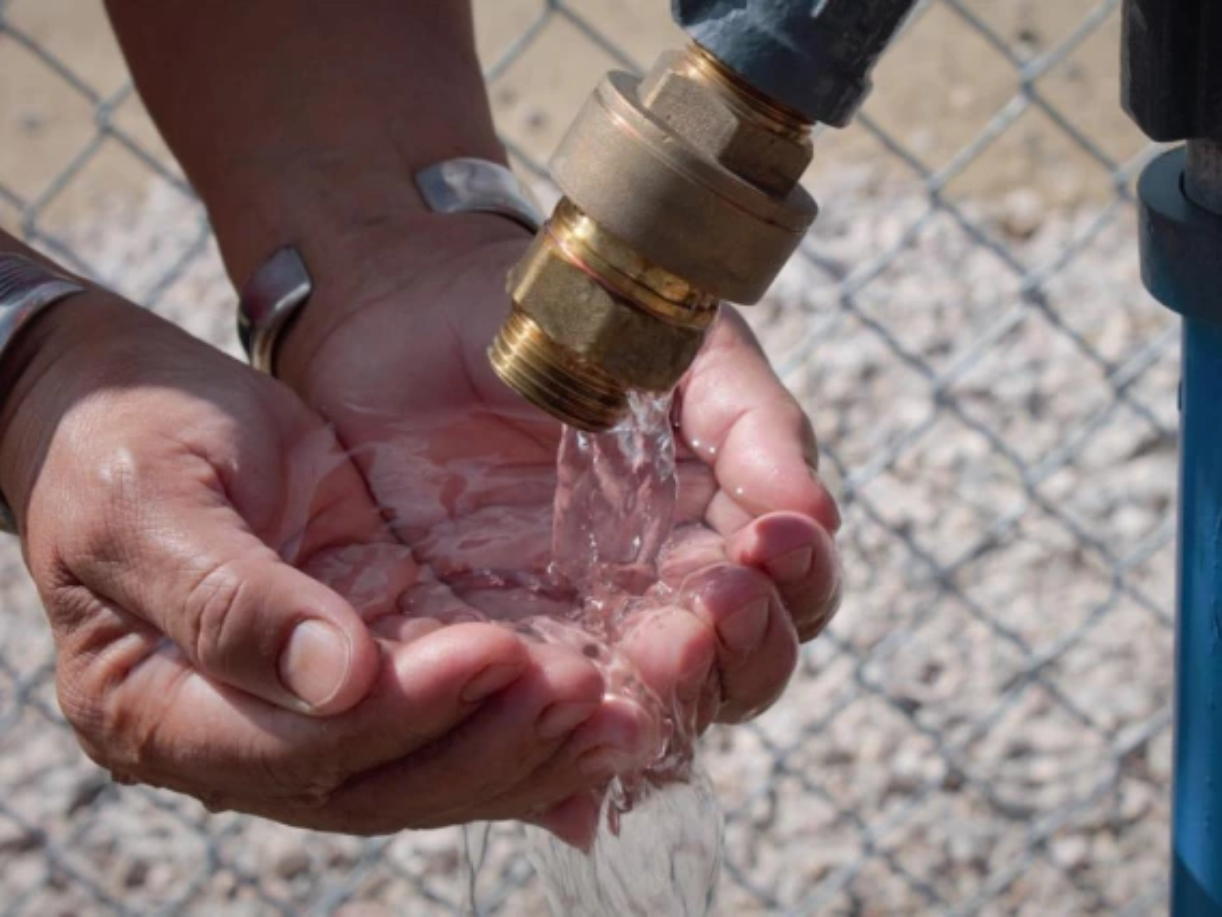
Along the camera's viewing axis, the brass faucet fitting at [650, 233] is 52.9 centimetres out.
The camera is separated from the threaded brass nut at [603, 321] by 54.7 centimetres.
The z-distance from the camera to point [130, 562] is 61.6 centimetres.
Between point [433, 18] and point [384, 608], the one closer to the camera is point [384, 608].
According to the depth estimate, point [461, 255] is 75.8 centimetres from the camera.
